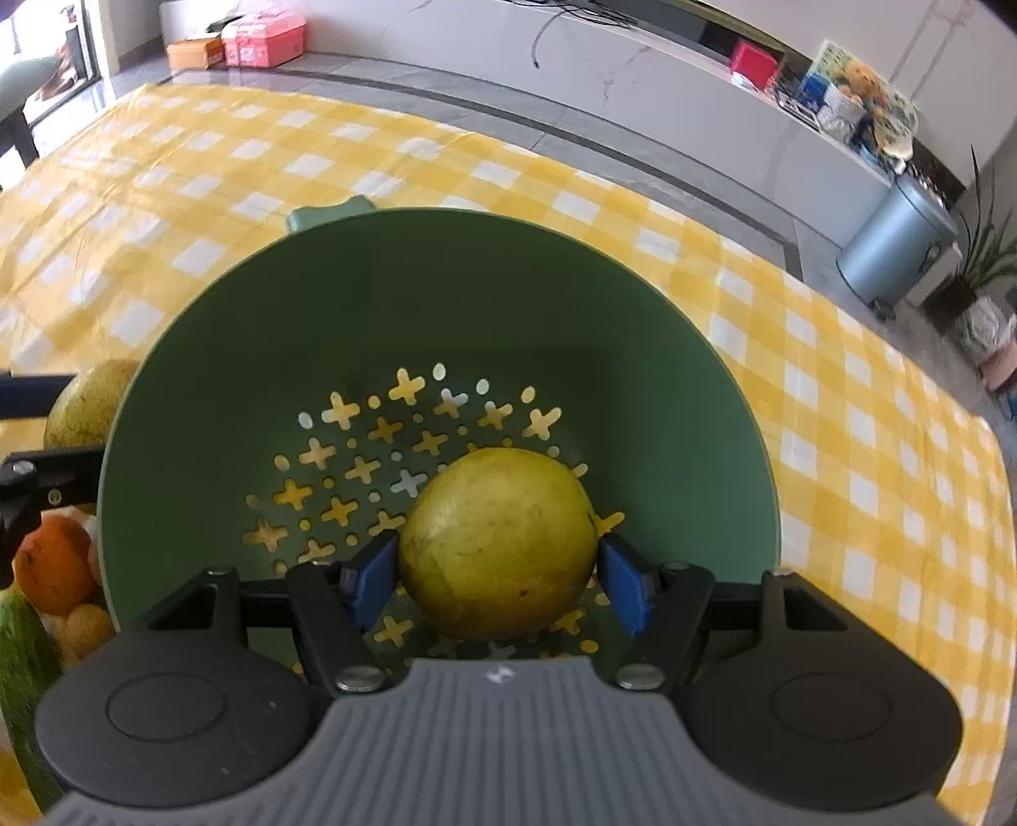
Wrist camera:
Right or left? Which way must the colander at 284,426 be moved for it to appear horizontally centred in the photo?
right

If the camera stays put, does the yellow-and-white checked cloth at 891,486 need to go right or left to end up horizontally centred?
left

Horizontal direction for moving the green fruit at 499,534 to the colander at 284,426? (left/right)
left

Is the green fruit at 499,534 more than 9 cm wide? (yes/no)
no

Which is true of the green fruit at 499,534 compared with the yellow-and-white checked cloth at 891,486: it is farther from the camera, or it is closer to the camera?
closer

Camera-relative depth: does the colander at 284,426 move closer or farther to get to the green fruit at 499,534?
closer

